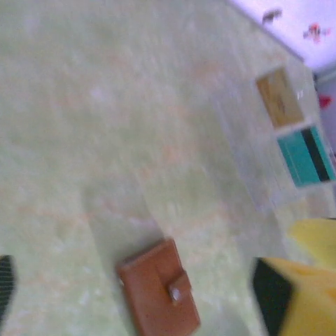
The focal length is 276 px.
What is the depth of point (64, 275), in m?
0.250
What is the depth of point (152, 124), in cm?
35.4
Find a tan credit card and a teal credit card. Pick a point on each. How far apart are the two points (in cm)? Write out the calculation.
Tan credit card: at (281, 101), depth ≈ 41.7 cm
Teal credit card: at (305, 156), depth ≈ 41.5 cm
Offset in the image plane ≈ 9.1 cm
Depth offset = 41.7 - 41.5 = 0.2 cm
Straight-line distance = √(offset in the image plane² + depth offset²) = √(9.1² + 0.2²) = 9.1 cm
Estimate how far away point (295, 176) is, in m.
0.433
